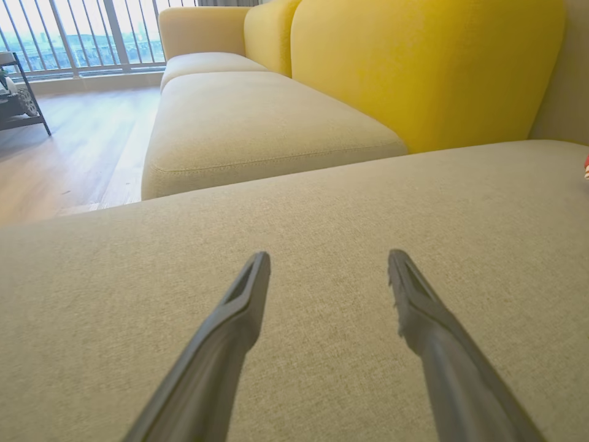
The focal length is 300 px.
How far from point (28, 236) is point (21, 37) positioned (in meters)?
3.949

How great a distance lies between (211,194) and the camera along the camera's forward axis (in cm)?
38.2

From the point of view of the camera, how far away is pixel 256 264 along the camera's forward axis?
96 millimetres

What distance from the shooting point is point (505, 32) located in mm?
543

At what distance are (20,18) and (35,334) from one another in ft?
13.476

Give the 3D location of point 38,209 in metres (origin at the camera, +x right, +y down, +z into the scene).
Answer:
(-0.928, -0.043, 1.163)

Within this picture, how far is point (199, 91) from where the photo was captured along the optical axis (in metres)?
1.007

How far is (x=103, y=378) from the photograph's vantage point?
0.568 feet

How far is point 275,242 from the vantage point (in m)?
0.267

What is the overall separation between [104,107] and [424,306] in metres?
3.095

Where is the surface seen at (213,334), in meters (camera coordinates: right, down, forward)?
(-0.019, 0.027, 0.072)

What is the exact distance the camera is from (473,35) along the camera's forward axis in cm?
54.4

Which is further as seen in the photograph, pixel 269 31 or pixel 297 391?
pixel 269 31

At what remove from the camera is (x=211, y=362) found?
6.7cm

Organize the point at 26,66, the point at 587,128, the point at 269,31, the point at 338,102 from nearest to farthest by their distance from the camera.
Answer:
the point at 587,128 < the point at 338,102 < the point at 269,31 < the point at 26,66

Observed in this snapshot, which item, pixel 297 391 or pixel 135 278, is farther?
pixel 135 278

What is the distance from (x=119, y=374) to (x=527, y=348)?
0.246 metres

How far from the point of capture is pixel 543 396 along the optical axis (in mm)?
145

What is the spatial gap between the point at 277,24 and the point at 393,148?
128.4cm

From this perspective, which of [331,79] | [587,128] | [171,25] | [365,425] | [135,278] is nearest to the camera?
[365,425]

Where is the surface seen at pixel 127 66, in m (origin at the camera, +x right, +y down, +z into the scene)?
(-1.763, -1.644, 3.395)

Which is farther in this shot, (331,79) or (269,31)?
(269,31)

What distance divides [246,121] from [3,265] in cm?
49.6
